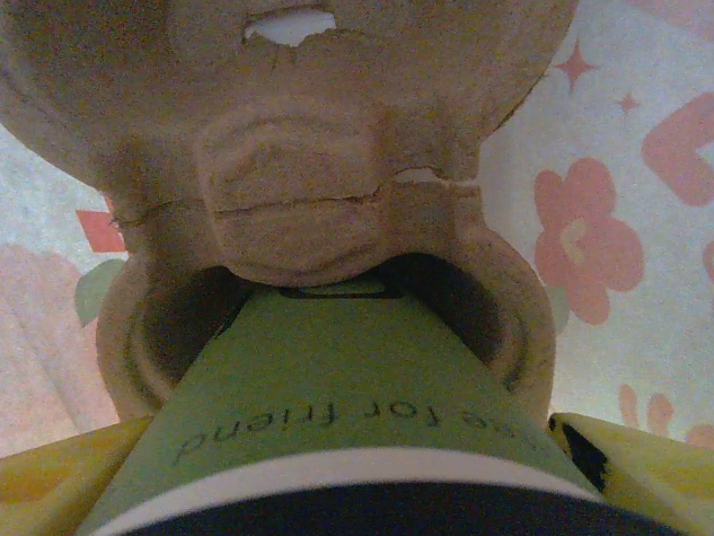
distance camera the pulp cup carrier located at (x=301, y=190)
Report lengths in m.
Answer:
0.079
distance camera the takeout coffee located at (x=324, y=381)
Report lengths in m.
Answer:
0.060
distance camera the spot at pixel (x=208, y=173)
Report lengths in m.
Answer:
0.078
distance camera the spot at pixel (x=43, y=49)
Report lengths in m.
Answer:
0.076
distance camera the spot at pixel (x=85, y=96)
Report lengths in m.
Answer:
0.083
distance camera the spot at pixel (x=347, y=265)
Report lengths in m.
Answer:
0.086
